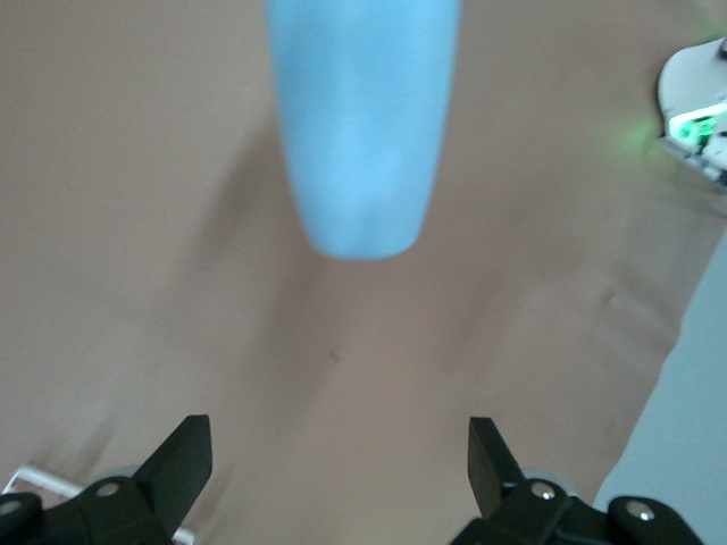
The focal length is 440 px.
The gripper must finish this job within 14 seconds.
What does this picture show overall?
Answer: It shows a plain beige-brown surface seen past two black gripper fingers, with a smooth blue object reaching in from the top, a pale blue shape at the lower right and part of a white device with a green light at the upper right.
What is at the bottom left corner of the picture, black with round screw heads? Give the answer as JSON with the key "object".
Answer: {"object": "gripper finger"}
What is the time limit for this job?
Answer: The time limit is 14 seconds.
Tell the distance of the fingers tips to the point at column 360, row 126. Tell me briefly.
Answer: About 16.4 centimetres.
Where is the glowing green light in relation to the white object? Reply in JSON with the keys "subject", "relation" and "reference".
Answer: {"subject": "green light", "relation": "on", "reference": "white object"}
